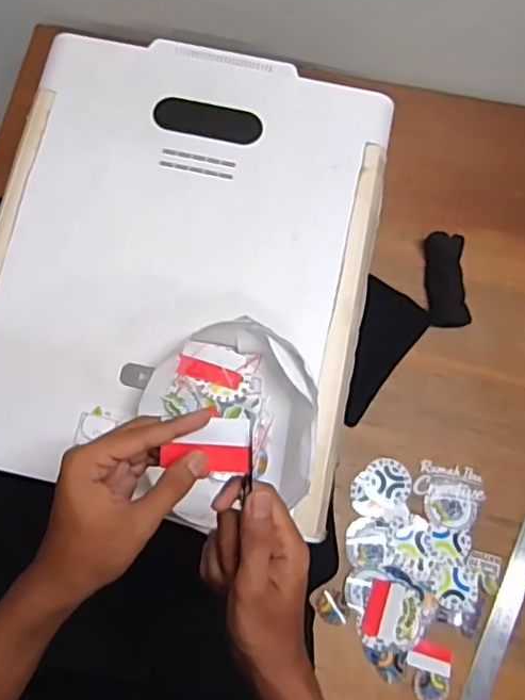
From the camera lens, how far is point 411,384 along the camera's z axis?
0.813m

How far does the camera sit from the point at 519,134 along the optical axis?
937 mm

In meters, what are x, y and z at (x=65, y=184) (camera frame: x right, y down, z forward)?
(-0.218, -0.181, 0.637)

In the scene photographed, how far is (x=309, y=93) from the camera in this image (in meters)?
0.700

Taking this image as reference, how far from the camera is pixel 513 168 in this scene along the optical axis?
911 millimetres

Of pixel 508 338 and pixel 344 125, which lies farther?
pixel 508 338

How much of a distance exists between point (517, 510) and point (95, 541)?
1.948 ft

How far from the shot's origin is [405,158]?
0.900 meters

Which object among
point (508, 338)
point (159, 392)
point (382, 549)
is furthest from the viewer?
point (508, 338)

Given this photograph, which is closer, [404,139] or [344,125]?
[344,125]

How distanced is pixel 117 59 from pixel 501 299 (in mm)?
576

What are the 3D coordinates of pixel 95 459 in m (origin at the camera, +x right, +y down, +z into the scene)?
(-0.111, 0.072, 0.379)

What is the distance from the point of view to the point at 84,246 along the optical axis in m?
0.629

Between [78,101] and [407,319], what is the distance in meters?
0.492

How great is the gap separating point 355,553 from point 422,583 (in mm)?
83

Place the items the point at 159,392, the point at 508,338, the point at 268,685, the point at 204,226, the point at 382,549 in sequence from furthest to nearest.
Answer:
the point at 508,338, the point at 382,549, the point at 204,226, the point at 159,392, the point at 268,685

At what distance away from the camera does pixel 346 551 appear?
0.743m

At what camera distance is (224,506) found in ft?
1.384

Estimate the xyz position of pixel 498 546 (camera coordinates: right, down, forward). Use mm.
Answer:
(281, 240, 779)

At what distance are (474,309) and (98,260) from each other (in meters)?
0.497

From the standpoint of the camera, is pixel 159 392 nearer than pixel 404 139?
Yes

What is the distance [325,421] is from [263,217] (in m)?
0.227

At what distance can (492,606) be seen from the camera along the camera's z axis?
759 millimetres
